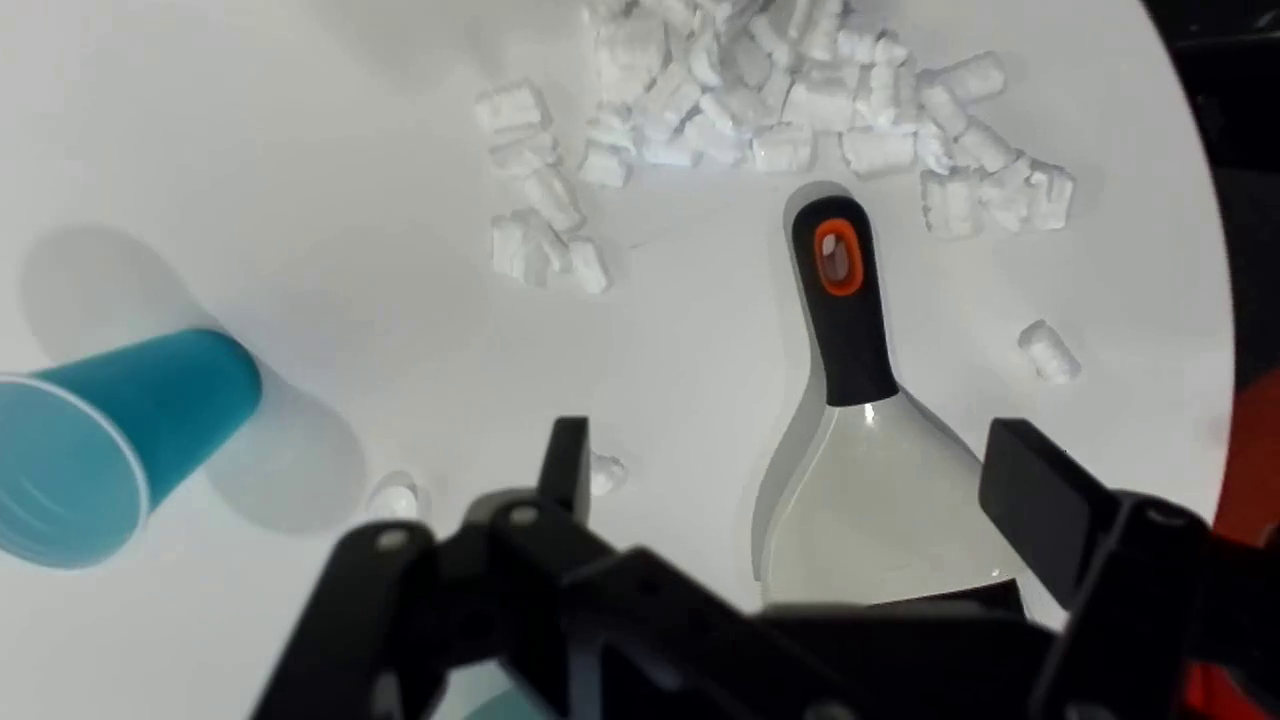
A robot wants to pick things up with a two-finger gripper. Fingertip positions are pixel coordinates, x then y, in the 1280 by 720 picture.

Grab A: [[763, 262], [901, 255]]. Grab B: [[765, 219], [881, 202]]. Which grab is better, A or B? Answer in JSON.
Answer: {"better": "A", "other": "off_balance"}

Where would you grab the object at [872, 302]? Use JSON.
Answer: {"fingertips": [[783, 310], [895, 285]]}

